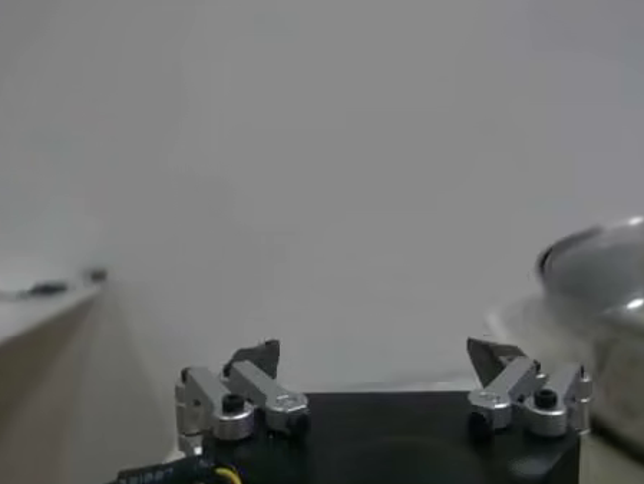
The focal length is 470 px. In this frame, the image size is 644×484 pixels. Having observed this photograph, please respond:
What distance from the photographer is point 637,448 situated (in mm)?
225

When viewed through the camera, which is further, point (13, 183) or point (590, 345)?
point (13, 183)

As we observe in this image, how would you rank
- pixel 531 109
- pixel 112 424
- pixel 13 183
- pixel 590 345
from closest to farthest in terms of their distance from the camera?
1. pixel 590 345
2. pixel 531 109
3. pixel 13 183
4. pixel 112 424

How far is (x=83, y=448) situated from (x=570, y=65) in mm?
851

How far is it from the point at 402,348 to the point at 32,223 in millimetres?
530

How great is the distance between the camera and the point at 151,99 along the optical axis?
610mm

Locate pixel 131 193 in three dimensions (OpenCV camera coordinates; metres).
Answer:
(-0.251, -0.064, 0.637)

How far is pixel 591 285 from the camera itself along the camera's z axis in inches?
13.22

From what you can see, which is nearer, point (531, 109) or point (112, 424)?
point (531, 109)

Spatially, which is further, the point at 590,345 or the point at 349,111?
the point at 349,111

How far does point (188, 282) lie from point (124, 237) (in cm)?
10.4

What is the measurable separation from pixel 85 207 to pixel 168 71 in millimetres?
213

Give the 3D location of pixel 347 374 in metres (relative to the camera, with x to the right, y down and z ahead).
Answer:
(0.037, 0.184, 0.661)

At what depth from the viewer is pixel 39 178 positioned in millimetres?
643

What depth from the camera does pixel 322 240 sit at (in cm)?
62.9

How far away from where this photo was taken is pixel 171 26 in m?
0.59

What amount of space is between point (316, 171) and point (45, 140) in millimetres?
357

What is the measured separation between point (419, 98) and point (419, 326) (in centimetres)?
29.9

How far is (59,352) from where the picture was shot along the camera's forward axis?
2.257 ft

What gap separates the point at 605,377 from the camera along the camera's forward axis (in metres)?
0.24

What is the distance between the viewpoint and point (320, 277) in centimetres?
63.8

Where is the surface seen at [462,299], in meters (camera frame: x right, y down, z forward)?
(0.189, 0.077, 0.627)

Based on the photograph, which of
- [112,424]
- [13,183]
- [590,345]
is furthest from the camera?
[112,424]
